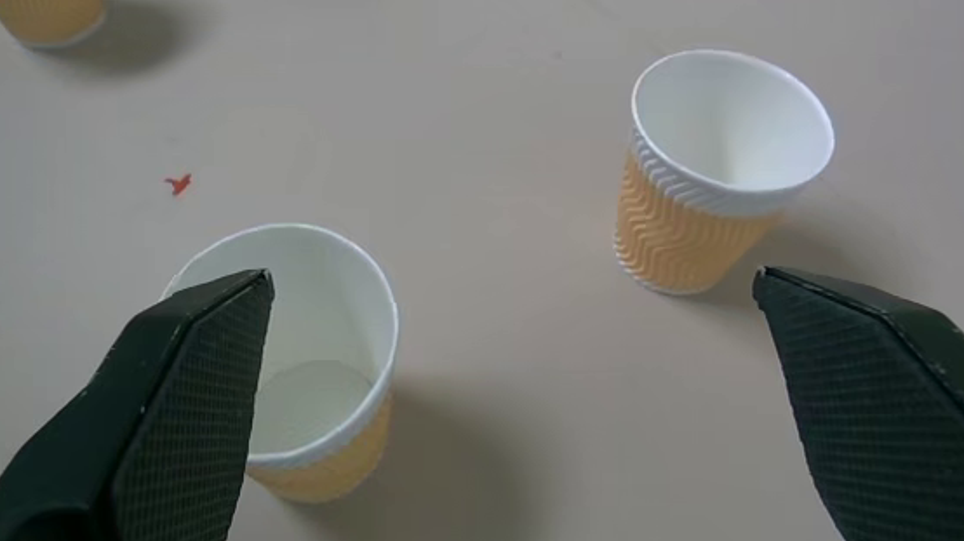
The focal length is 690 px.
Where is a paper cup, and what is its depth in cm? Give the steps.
Pixel: (731, 136)
Edge pixels: (711, 286), (741, 55)
Span in pixels = √((741 − 711)² + (286 − 55)²) = 233 px
True span ≈ 9.7 cm
Depth = focal length × true span ÷ span in pixels = 690 × 9.7 ÷ 233 = 28.7 cm
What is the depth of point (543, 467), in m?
0.260
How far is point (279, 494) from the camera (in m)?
0.242
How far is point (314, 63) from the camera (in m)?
0.382
